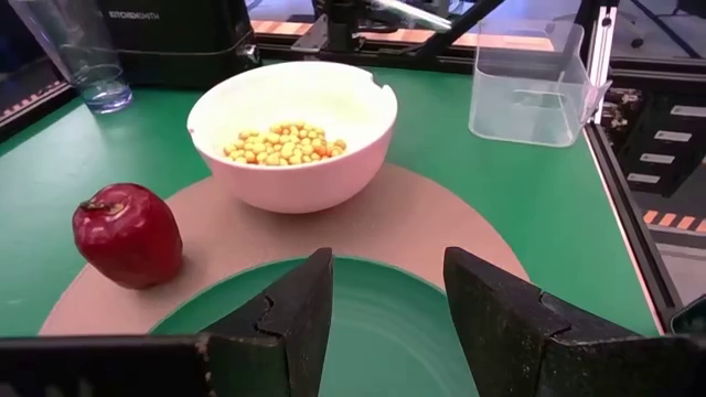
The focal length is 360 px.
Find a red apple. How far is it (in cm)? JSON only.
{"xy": [126, 231], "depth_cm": 24.4}
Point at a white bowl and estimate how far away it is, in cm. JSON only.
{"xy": [327, 94], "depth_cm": 39.3}
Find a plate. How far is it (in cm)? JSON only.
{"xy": [393, 353], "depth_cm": 23.6}
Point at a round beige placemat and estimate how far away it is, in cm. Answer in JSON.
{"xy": [395, 225], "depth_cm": 34.0}
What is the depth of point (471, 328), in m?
0.09
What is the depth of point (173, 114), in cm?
50.1
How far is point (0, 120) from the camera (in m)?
0.46
